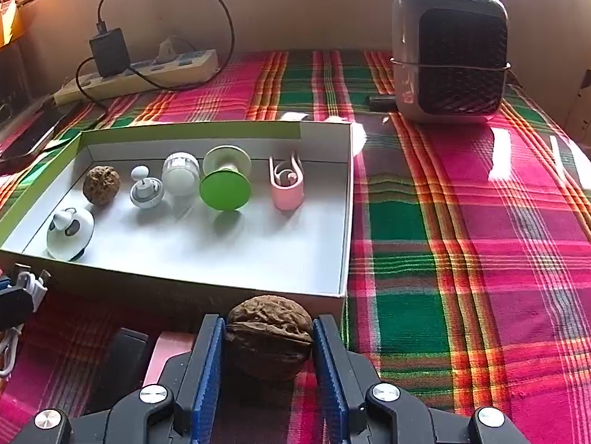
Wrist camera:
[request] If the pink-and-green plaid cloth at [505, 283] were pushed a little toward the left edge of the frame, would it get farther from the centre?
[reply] no
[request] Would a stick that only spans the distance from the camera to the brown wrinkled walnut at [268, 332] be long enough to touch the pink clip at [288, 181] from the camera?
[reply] no
